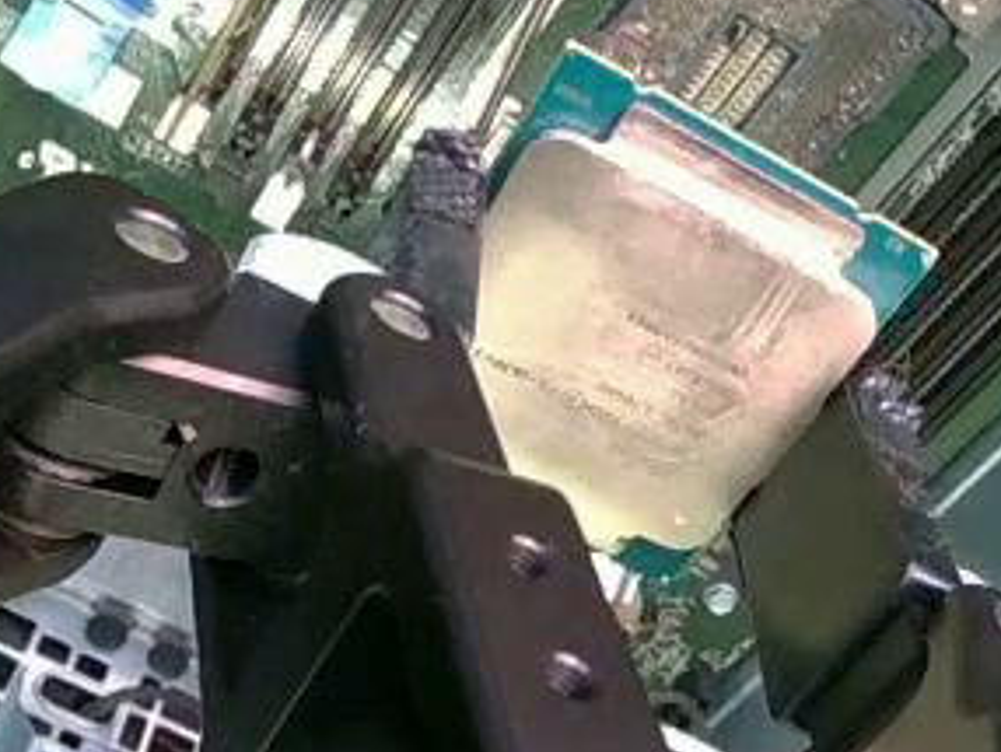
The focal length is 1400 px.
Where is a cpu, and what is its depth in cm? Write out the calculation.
Position in the image: (684, 327)
Edge pixels: (480, 224), (810, 422)
Apparent size = sqrt((810 - 480)^2 + (422 - 224)^2) = 385 px
True size ≈ 4.2 cm
Depth = focal length * true size / apparent size = 1400 * 4.2 / 385 = 15.3 cm
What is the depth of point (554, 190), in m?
0.137
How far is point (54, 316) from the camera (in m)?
0.091
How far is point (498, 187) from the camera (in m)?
0.140
